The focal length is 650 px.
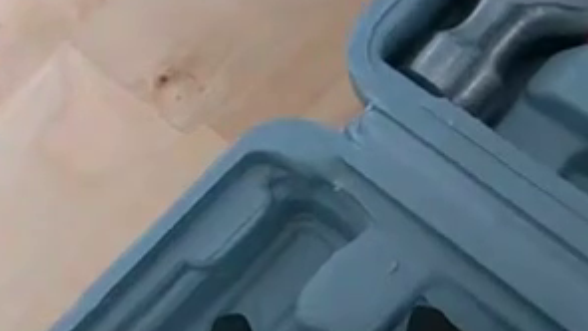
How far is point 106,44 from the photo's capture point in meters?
0.16

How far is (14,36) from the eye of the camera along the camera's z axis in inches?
6.36

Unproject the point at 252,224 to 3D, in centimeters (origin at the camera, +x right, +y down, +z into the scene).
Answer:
(-0.8, 1.1, 11.7)

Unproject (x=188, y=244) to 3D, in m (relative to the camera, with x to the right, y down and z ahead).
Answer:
(-0.019, 0.014, 0.115)

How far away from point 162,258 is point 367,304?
0.04 meters

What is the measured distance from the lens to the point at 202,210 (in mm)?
116

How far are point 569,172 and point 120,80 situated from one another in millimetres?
99

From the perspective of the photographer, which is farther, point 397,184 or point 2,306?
point 2,306

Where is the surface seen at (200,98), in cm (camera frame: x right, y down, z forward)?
(-2.1, -1.5, 14.9)

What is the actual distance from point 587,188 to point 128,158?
9.4 cm

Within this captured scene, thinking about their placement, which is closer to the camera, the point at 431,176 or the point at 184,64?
the point at 431,176

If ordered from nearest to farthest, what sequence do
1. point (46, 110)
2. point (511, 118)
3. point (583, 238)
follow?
point (583, 238)
point (511, 118)
point (46, 110)

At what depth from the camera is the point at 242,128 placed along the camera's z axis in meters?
0.14

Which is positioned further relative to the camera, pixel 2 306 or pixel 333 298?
pixel 2 306

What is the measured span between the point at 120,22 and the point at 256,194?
0.220ft

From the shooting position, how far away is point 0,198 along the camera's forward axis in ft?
0.47

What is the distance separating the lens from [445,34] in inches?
5.03

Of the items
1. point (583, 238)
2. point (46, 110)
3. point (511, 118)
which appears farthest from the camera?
point (46, 110)

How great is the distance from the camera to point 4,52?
0.16 m

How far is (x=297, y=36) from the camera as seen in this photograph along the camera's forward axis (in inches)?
6.01

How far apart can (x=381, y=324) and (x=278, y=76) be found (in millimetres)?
65

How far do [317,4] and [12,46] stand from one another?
75mm

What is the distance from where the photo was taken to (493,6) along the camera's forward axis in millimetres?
128
